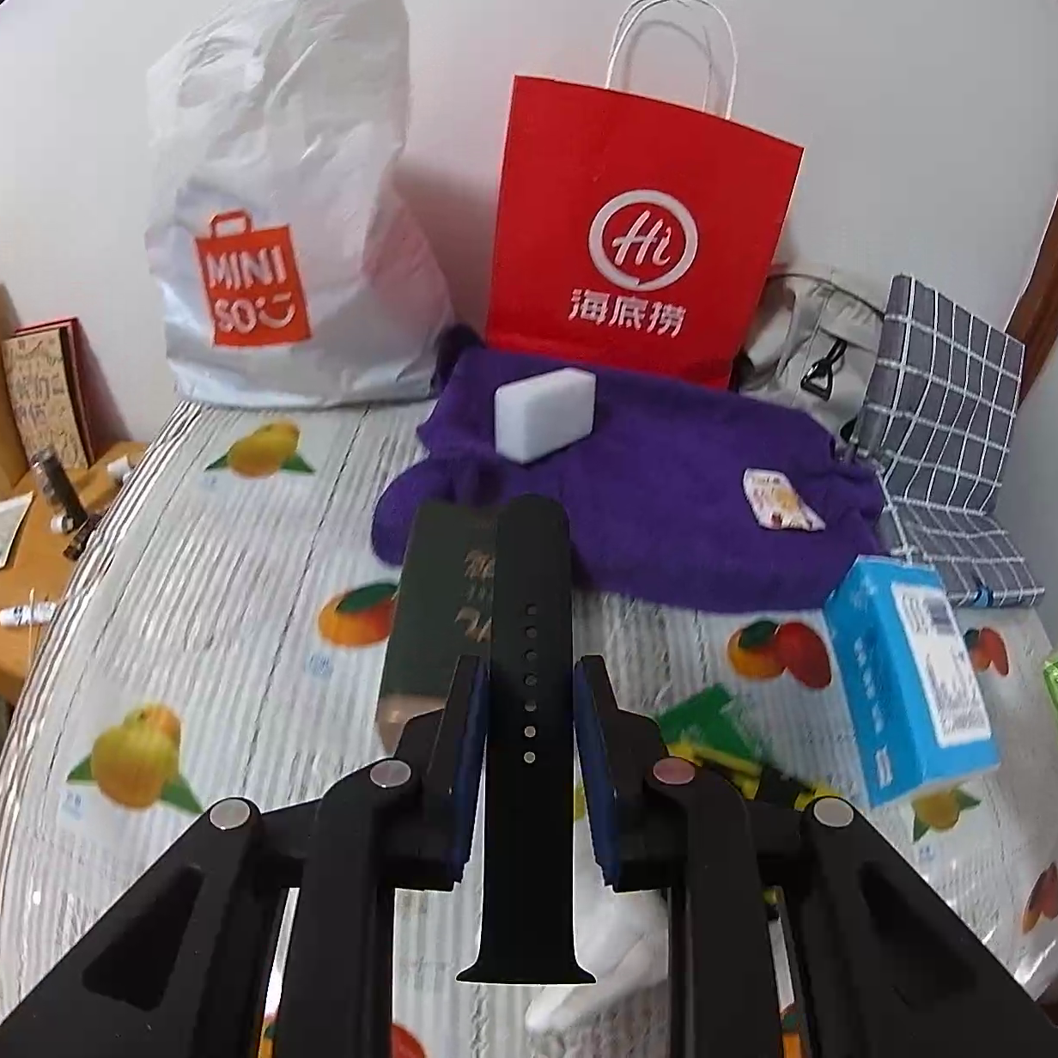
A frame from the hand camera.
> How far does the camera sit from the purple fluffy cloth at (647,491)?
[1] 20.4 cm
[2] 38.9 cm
[2] 38.9 cm
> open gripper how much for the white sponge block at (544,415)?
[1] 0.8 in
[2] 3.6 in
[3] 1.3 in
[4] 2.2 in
[4] 2.2 in
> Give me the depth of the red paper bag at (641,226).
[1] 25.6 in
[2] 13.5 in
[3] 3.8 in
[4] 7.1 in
[2] 13.5 in
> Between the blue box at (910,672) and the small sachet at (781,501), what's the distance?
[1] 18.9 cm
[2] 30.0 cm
[1] 18.9 cm
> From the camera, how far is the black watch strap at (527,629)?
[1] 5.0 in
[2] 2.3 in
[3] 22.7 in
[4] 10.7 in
[1] 5.0 in
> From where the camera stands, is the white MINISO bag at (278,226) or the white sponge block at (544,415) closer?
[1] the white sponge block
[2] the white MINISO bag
[2] the white MINISO bag
